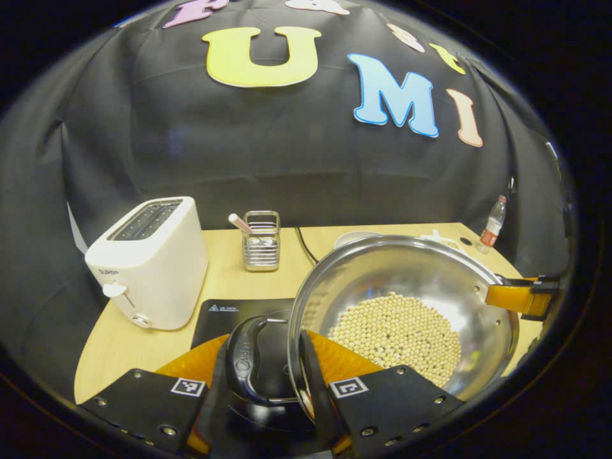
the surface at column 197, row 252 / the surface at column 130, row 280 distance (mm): 176
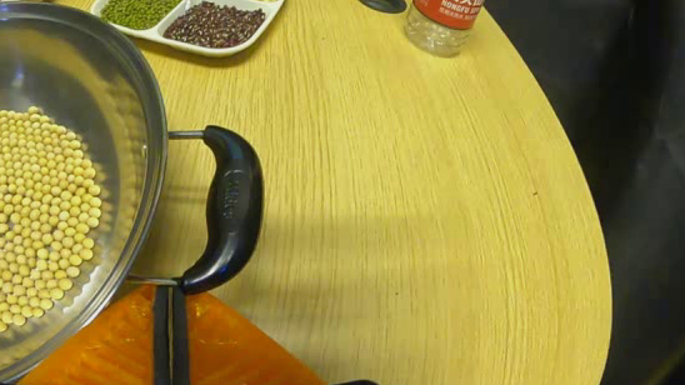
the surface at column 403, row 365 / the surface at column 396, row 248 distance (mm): 77
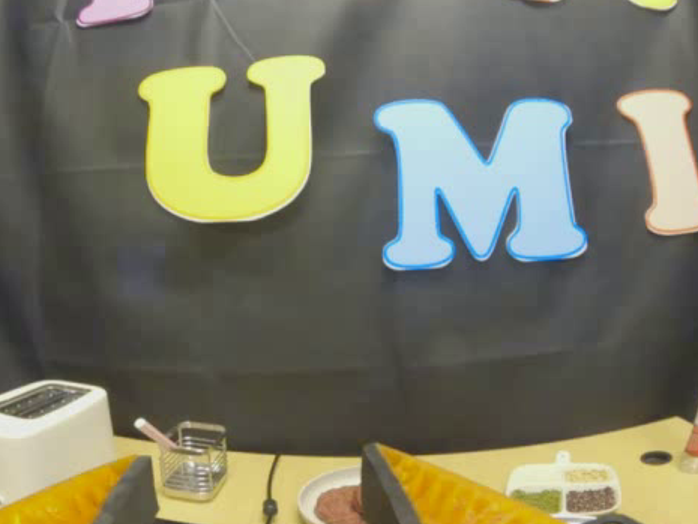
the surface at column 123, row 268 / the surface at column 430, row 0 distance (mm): 856
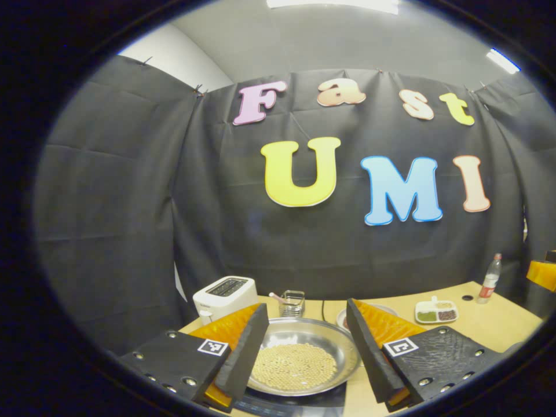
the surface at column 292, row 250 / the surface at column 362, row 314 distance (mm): 679
